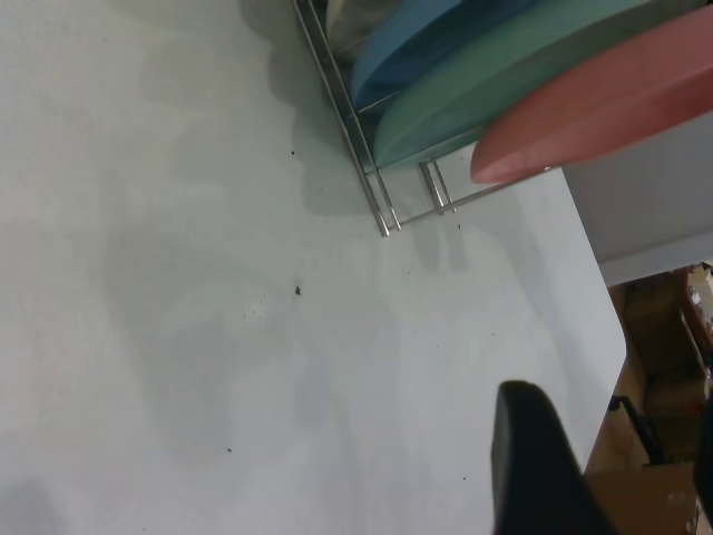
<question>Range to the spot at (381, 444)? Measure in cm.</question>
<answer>34.9 cm</answer>
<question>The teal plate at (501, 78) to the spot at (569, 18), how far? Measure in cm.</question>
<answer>4.2 cm</answer>
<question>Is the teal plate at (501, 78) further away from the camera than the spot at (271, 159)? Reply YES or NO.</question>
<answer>NO</answer>
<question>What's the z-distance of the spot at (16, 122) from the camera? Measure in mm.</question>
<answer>237 mm</answer>
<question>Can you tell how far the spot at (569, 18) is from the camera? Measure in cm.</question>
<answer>25.8 cm</answer>
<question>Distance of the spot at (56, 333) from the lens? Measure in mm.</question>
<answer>227 mm</answer>
